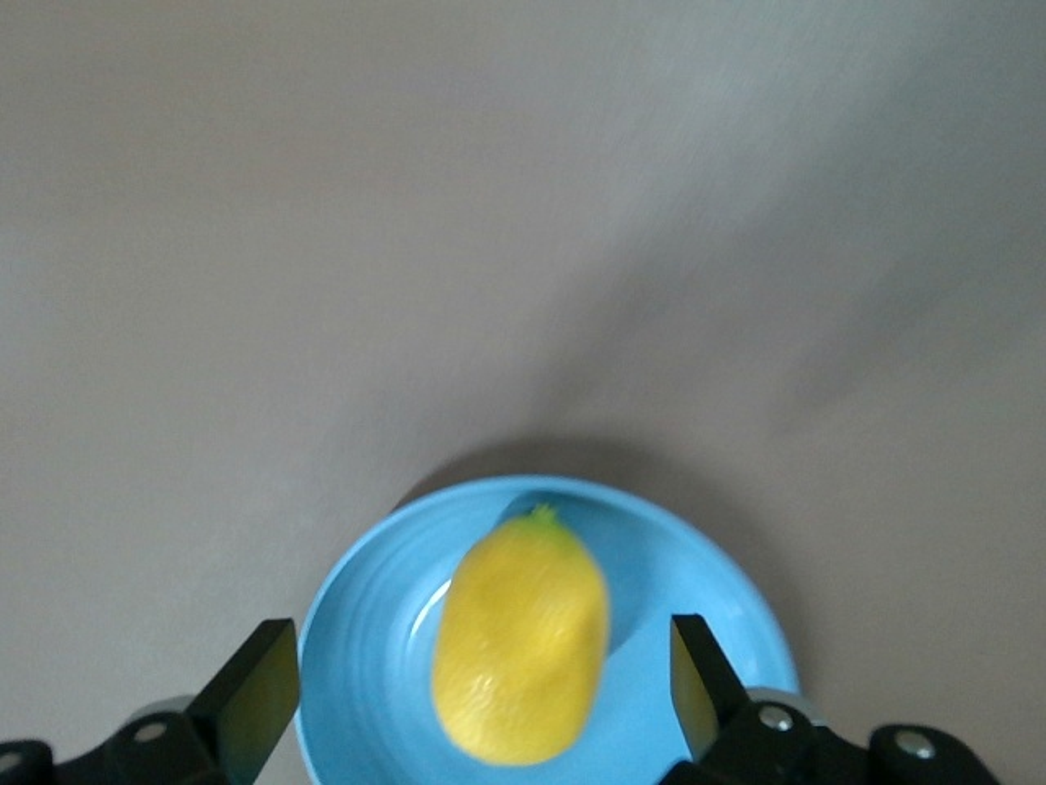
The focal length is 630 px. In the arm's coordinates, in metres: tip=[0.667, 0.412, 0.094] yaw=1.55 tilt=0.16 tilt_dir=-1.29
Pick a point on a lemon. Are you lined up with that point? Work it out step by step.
Lemon: pixel (525, 628)
Spot straight below the gripper: (520, 536)
Gap right in the image ≈ 0.004 m
Gap up in the image ≈ -0.027 m
Image right, in the arm's axes = (cos(yaw), sin(yaw)) = (cos(1.55), sin(1.55)) = (0.021, 1.000)
Image up, in the arm's axes = (-sin(yaw), cos(yaw)) = (-1.000, 0.021)
Move = gap right * image right + gap up * image up = 0.004 * (0.021, 1.000) + (-0.027) * (-1.000, 0.021) = (0.027, 0.003) m
Target = tip + move = (0.667, 0.412) + (0.027, 0.003) = (0.694, 0.415) m
Distance to move = sqrt(0.027^2 + 0.003^2) = 0.027 m
Lined up (within 0.02 m)? 0.027 >= 0.02, so no
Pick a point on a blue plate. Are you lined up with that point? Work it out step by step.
Blue plate: pixel (368, 726)
Spot straight below the gripper: (520, 536)
Gap right in the image ≈ -0.067 m
Gap up in the image ≈ -0.092 m
Image right, in the arm's axes = (cos(yaw), sin(yaw)) = (cos(1.55), sin(1.55)) = (0.021, 1.000)
Image up, in the arm's axes = (-sin(yaw), cos(yaw)) = (-1.000, 0.021)
Move = gap right * image right + gap up * image up = -0.067 * (0.021, 1.000) + (-0.092) * (-1.000, 0.021) = (0.091, -0.069) m
Target = tip + move = (0.667, 0.412) + (0.091, -0.069) = (0.758, 0.343) m
Distance to move = sqrt(0.091^2 + (-0.069)^2) = 0.114 m
Lined up (within 0.02 m)? 0.114 >= 0.02, so no
